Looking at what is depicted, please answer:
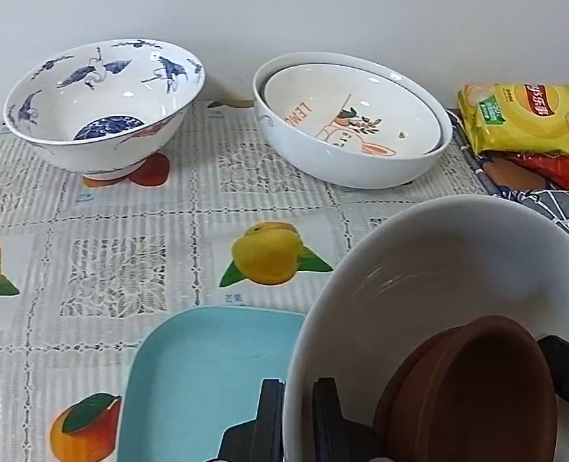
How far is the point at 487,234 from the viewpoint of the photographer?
0.12 metres

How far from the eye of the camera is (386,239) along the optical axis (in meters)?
0.11

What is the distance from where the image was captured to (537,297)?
0.413ft

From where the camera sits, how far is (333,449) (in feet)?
0.25

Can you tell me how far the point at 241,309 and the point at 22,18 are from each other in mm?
385

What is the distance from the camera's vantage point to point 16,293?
0.841 ft

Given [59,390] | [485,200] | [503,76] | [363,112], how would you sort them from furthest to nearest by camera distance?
[503,76] → [363,112] → [59,390] → [485,200]

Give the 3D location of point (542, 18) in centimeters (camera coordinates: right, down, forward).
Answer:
(35.2, -31.6, 42.7)

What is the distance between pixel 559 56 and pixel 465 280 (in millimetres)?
579

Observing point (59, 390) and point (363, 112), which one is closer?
point (59, 390)

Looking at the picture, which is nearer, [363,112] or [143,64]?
[143,64]

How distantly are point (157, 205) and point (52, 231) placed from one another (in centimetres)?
9.3

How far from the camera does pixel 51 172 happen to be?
343 millimetres

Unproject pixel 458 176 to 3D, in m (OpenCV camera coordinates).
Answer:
(0.195, -0.066, 0.429)

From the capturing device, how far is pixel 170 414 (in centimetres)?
21.0

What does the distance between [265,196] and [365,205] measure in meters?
0.09

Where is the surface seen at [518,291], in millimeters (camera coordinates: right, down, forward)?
(85, 19, 128)

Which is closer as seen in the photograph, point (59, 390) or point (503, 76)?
point (59, 390)

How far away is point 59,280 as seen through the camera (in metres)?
0.27

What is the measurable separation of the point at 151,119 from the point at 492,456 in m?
0.39

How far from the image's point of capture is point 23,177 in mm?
333

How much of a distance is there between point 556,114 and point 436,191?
0.20m

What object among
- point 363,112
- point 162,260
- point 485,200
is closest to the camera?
point 485,200
